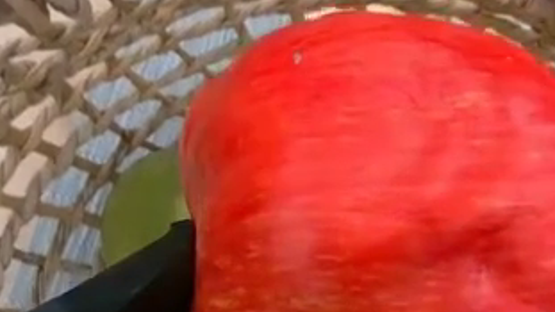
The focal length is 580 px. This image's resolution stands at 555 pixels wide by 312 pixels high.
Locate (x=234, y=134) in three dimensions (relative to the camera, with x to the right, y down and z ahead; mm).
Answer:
(-6, -3, 83)

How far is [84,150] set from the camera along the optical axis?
0.865 feet

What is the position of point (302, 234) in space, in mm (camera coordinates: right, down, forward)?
(3, 10, 71)

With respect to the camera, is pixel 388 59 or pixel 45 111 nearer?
pixel 388 59

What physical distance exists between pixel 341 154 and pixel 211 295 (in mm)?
26

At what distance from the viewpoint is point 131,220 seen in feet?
0.780

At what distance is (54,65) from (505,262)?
0.177 metres

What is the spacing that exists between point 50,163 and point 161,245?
0.172m

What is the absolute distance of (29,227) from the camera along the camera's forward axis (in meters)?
0.252

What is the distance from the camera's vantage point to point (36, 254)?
256 mm

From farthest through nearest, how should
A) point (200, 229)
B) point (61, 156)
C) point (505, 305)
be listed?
point (61, 156) → point (200, 229) → point (505, 305)

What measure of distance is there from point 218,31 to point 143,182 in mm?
71

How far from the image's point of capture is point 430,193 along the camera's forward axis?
7.0 centimetres

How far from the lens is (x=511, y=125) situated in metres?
0.075

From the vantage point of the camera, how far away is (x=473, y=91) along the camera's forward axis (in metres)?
0.077

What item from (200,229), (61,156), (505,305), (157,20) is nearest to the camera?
(505,305)

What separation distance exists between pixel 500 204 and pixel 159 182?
18.6cm

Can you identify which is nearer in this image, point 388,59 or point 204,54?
point 388,59

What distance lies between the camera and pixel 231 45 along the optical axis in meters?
0.262

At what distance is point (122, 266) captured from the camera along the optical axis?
3.44 inches

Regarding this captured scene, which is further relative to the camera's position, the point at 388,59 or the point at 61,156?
the point at 61,156

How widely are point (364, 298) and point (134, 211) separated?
7.20 inches

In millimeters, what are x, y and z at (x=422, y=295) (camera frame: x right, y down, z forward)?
(17, 16, 67)
